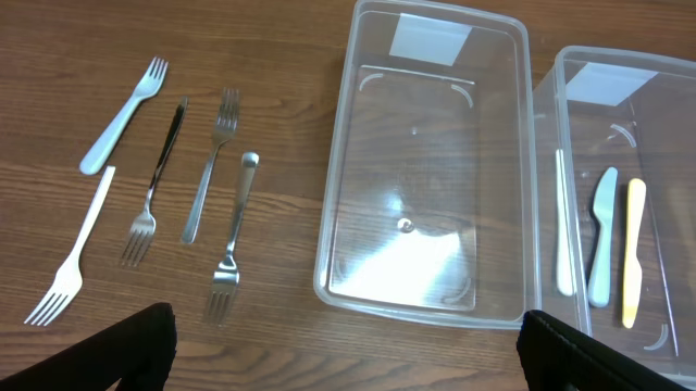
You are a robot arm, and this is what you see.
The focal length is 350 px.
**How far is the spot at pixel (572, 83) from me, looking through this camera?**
~41.1 cm

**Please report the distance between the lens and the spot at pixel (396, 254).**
~38.4 cm

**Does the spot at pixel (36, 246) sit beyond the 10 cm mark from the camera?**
Yes

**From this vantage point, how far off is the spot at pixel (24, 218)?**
~36.2 cm

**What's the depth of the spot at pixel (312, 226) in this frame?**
~38.5 cm

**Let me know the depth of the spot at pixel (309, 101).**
~43.5 cm

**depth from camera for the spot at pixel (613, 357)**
~6.6 cm

